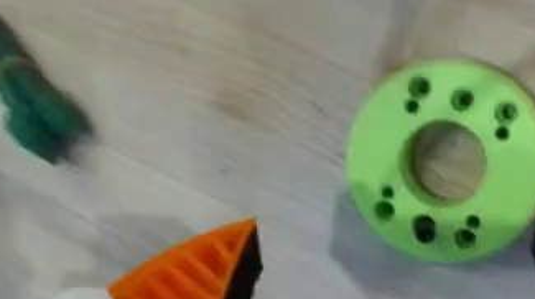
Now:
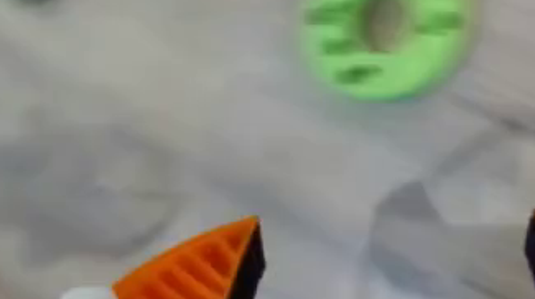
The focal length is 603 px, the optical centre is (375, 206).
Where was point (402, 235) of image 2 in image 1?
out of view
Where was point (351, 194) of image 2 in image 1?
out of view
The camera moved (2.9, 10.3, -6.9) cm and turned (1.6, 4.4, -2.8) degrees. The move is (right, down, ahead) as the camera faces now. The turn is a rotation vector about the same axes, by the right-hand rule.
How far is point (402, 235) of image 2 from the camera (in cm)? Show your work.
Same point in image 1: out of view, so can't triangulate
Depth ≈ 35.9 cm
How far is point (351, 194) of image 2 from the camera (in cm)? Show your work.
Same point in image 1: out of view, so can't triangulate
Depth ≈ 36.3 cm
